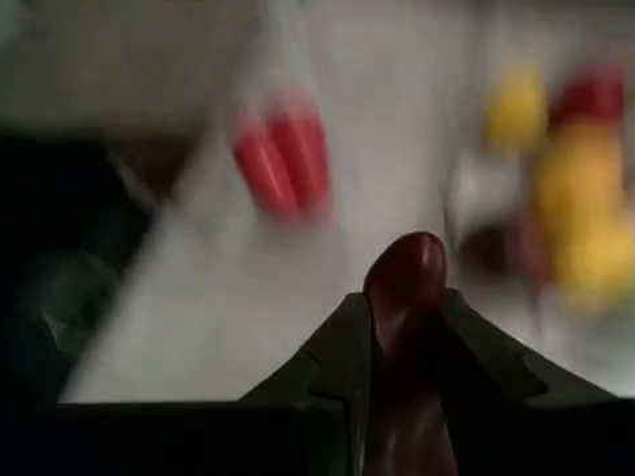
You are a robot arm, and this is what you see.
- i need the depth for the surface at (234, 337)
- 29.2 cm
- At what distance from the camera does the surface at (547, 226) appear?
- 26.0 cm
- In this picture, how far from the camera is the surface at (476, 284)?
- 29.5 cm
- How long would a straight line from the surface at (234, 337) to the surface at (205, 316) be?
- 2.6 cm
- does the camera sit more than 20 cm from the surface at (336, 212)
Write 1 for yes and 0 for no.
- 1
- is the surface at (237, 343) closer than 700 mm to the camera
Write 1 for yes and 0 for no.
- 1
